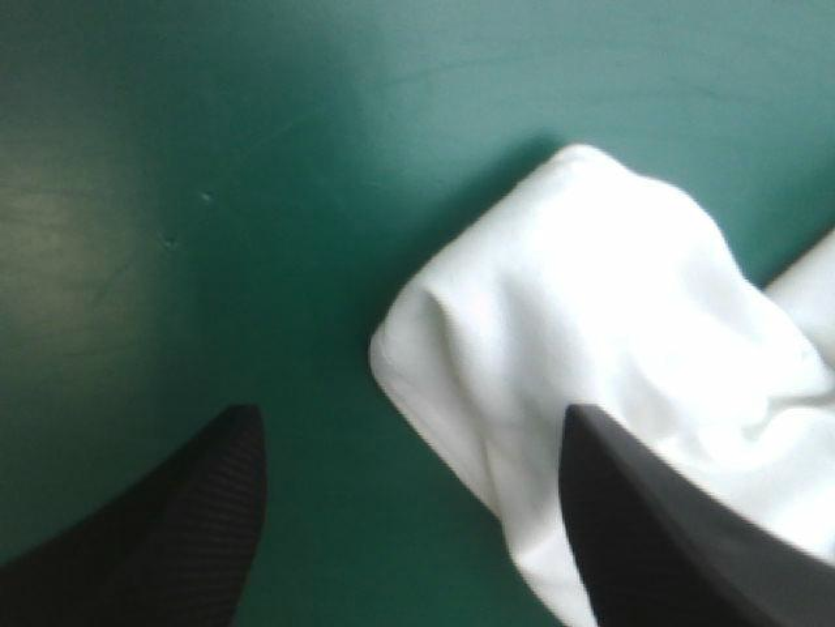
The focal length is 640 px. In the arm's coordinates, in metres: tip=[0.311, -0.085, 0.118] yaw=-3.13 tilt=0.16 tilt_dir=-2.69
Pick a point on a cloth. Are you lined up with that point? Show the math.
Cloth: pixel (706, 382)
Spot straight below the gripper: (397, 372)
Gap right in the picture ≈ 0.076 m
Gap up in the picture ≈ -0.007 m
Picture right, in the arm's axes = (cos(yaw), sin(yaw)) = (cos(-3.13), sin(-3.13)) = (-1.000, -0.012)
Picture up, in the arm's axes = (-sin(yaw), cos(yaw)) = (0.012, -1.000)
Move = gap right × picture right + gap up × picture up = 0.076 × (-1.000, -0.012) + (-0.007) × (0.012, -1.000) = (-0.076, 0.006) m
Goal = tip + move = (0.311, -0.085) + (-0.076, 0.006) = (0.235, -0.079) m
Distance to move = √((-0.076)² + 0.006²) = 0.076 m
Lined up (within 0.02 m)? 0.076 ≥ 0.02, so no
